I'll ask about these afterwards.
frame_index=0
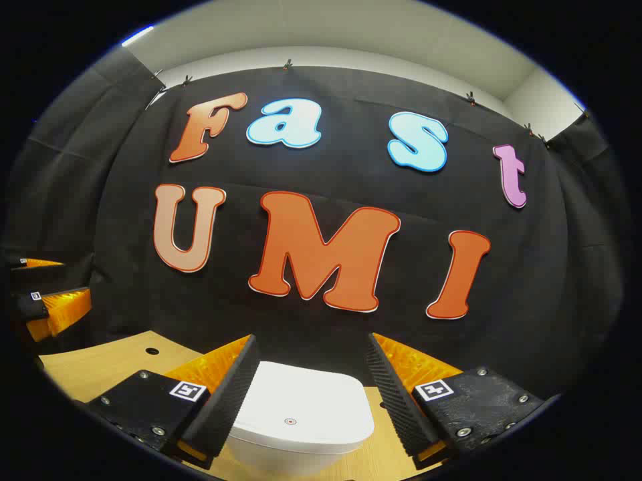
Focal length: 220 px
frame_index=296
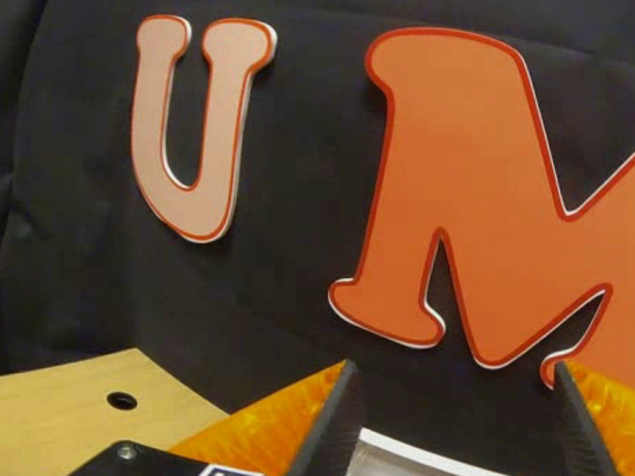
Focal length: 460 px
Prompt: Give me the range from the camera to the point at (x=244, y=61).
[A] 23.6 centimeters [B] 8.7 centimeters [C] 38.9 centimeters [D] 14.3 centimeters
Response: [C] 38.9 centimeters

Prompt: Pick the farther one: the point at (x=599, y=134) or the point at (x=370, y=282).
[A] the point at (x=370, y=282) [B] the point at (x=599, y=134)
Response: [A] the point at (x=370, y=282)

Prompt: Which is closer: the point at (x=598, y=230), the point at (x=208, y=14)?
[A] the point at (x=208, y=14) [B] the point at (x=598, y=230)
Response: [B] the point at (x=598, y=230)

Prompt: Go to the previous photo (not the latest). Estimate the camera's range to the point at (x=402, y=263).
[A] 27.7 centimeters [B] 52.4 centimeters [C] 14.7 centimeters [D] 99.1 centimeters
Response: [B] 52.4 centimeters

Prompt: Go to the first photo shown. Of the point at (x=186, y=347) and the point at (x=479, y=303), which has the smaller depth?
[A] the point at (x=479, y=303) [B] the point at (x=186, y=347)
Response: [A] the point at (x=479, y=303)

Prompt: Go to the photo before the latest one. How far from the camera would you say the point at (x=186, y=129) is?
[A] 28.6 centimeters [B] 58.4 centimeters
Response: [B] 58.4 centimeters

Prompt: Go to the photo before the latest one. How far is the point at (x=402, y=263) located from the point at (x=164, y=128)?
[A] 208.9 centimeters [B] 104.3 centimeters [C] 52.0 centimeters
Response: [B] 104.3 centimeters

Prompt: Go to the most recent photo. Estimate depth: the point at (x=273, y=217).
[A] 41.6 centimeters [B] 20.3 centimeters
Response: [A] 41.6 centimeters

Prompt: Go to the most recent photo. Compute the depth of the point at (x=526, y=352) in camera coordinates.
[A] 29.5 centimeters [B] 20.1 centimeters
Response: [A] 29.5 centimeters

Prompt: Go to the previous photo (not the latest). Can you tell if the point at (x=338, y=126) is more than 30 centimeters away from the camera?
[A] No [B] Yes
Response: [B] Yes

